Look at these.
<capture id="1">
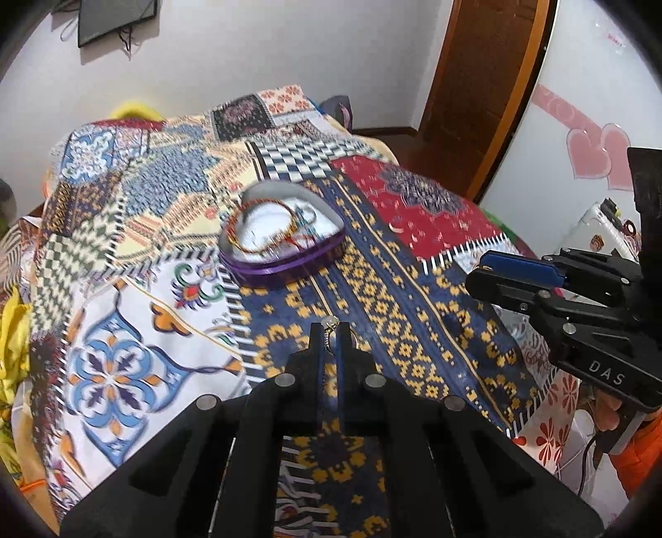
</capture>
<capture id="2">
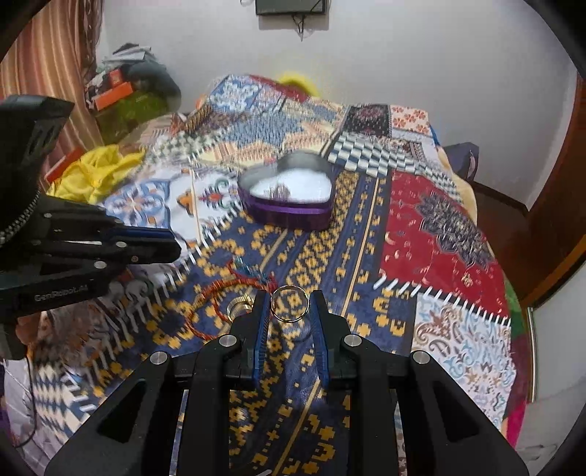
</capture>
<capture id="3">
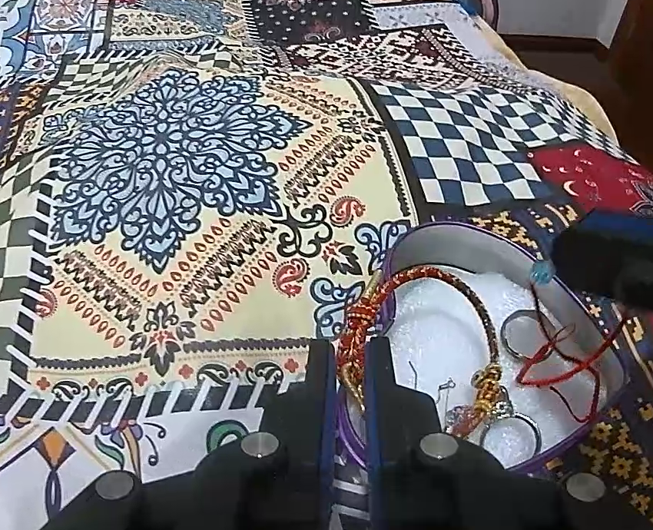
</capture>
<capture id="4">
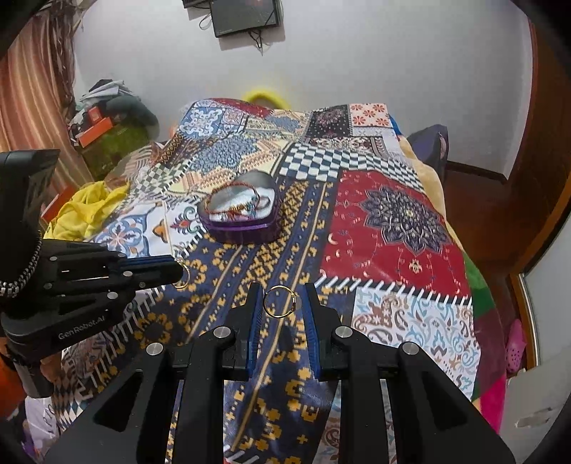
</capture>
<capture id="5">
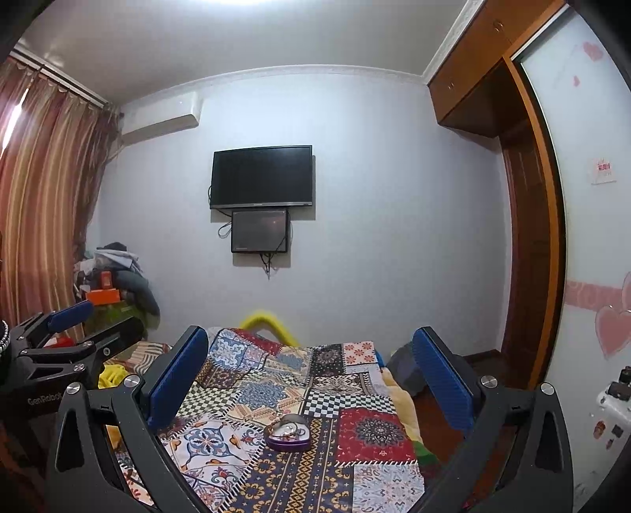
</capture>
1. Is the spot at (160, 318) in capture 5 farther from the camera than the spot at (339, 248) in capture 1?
yes
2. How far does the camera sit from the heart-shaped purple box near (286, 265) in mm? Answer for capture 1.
~179 millimeters
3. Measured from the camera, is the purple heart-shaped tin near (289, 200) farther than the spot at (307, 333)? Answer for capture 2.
yes
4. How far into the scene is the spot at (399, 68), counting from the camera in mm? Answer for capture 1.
~1380 millimeters
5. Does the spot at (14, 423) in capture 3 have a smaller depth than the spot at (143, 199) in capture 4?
yes
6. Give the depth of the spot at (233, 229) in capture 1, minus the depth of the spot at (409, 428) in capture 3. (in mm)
98 millimeters
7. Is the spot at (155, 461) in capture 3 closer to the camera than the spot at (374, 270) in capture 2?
yes
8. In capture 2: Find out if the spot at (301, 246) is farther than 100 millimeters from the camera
yes
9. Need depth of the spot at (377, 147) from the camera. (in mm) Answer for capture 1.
~489 millimeters
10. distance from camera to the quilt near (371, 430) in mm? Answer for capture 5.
~418 millimeters
